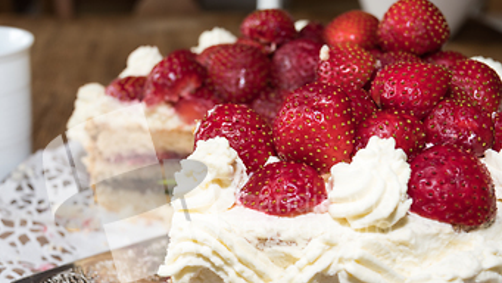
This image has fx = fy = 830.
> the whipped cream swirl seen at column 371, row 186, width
0.033 metres.
